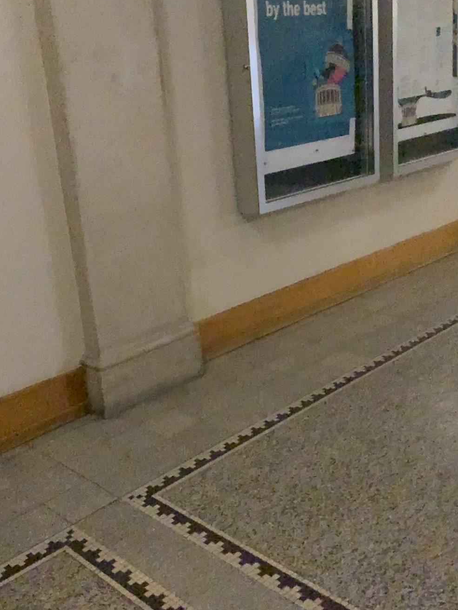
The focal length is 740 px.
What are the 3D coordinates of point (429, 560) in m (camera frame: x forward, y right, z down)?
(2.25, 0.60, 0.76)

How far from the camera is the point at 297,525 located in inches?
97.3

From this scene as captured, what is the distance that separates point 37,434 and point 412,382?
170 centimetres

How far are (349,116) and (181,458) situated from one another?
239cm

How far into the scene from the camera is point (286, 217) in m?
4.26

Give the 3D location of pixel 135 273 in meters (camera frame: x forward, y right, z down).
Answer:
(3.38, -0.43, -0.14)

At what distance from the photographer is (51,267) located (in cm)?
319

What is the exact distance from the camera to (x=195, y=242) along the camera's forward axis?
12.3 feet

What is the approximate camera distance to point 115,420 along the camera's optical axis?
131 inches

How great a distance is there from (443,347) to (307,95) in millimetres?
1543

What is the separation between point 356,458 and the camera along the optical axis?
9.32 ft

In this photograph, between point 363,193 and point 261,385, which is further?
point 363,193

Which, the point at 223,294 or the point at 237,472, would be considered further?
the point at 223,294

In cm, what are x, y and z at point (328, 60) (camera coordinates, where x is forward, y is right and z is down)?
(412, 56, -137)

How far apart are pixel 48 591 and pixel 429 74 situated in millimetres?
4024

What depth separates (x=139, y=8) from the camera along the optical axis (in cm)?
314

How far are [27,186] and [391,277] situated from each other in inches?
105

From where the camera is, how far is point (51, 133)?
307 cm

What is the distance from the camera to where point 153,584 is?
2.23 metres

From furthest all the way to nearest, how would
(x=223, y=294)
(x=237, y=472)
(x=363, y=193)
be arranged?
(x=363, y=193)
(x=223, y=294)
(x=237, y=472)

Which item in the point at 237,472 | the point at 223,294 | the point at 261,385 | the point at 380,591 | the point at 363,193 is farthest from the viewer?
the point at 363,193

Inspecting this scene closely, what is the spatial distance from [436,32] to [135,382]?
3182 millimetres
